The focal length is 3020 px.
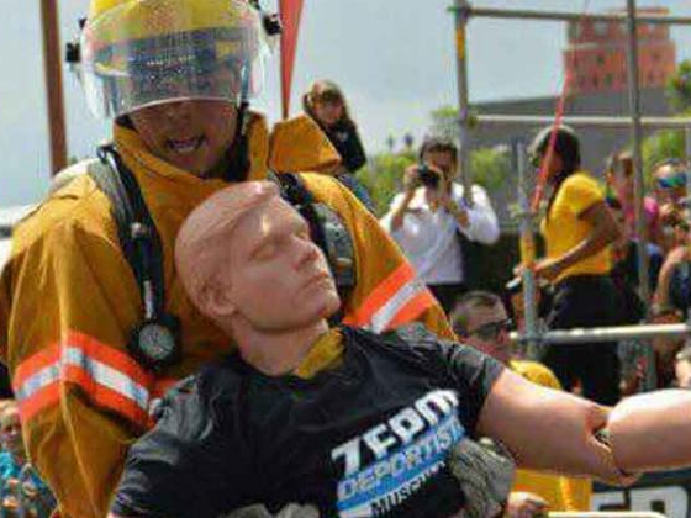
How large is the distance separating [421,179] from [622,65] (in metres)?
3.62

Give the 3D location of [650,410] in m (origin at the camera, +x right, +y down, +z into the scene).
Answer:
(0.47, 0.23, 4.70)

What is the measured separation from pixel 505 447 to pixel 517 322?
8341 millimetres

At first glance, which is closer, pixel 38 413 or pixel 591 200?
pixel 38 413

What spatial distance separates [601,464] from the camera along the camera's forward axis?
4.82 metres

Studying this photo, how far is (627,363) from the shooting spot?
1309 centimetres

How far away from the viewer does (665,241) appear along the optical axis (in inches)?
587

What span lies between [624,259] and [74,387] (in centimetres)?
908

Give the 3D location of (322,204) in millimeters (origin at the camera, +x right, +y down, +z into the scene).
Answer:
(-41, -100, 5487)

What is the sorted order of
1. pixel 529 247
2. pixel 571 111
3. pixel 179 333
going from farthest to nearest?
pixel 571 111 > pixel 529 247 > pixel 179 333

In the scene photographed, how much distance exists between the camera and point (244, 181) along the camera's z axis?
5383 millimetres

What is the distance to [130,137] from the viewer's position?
550 cm

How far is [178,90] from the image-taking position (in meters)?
5.42

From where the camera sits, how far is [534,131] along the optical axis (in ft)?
44.7

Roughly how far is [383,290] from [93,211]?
582 mm

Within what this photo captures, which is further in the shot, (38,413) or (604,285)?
(604,285)

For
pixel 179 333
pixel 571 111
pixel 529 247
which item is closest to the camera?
pixel 179 333

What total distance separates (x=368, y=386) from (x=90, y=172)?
89 cm

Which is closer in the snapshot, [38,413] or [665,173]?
[38,413]

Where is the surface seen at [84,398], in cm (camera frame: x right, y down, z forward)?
(-45, 24, 517)

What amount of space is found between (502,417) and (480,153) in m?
25.6

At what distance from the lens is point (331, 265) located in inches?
210

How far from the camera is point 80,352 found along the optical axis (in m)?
5.19
